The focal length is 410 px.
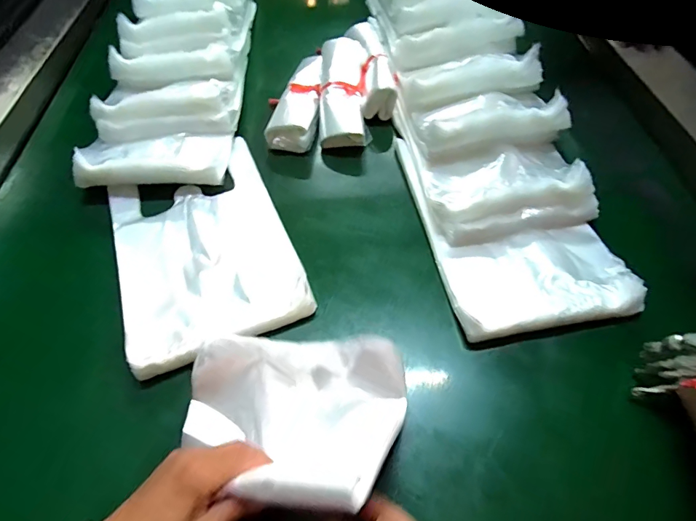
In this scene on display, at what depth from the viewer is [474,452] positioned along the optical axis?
36.6cm

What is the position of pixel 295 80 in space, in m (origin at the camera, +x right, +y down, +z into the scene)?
(-0.082, -0.281, 0.640)

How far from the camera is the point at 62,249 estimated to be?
0.527m

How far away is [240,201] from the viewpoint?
0.546 meters

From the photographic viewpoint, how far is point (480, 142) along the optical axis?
542mm

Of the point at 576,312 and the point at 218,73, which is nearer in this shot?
the point at 576,312

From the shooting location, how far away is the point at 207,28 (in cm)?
67.2

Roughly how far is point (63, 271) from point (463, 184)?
20.19 inches

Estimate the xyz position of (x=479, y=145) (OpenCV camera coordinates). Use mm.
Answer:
(176, -153, 549)

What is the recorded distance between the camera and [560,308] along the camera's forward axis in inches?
16.21

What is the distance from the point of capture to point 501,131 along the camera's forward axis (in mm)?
529

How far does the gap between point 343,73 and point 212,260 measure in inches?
14.25

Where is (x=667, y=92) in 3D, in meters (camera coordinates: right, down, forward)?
(0.427, -0.225, 0.548)

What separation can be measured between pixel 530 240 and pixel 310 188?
0.944ft

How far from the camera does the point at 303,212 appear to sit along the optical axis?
0.530 meters

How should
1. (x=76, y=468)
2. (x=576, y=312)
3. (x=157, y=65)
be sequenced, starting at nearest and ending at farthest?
(x=576, y=312)
(x=76, y=468)
(x=157, y=65)

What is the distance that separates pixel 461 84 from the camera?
57.7cm

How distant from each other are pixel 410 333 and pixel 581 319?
17.5cm

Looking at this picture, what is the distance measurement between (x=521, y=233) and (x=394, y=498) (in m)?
0.323

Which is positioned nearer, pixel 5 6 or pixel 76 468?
pixel 76 468

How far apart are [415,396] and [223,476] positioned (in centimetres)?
18.6

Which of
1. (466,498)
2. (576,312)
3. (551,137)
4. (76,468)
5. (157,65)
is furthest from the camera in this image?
(157,65)

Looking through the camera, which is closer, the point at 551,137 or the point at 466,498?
the point at 466,498
